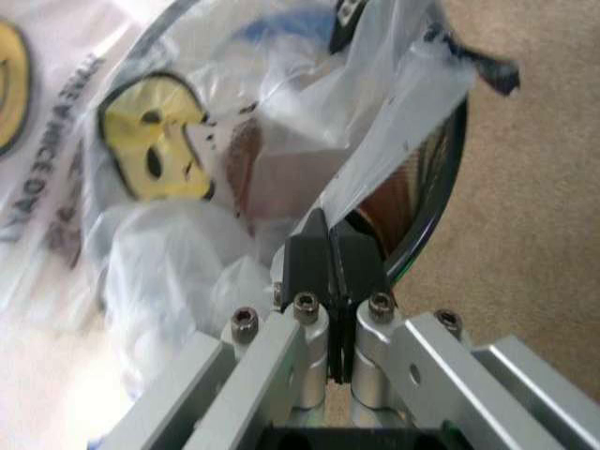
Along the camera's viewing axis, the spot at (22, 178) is 322 millimetres out.
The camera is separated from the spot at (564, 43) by 437 millimetres.
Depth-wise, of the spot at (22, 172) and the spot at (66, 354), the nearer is the spot at (22, 172).
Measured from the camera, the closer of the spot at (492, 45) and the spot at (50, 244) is the spot at (50, 244).
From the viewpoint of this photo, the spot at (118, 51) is 351 millimetres away.
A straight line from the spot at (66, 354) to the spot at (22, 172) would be 187 millimetres long.
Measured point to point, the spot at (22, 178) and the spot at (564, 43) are 707 millimetres apart.
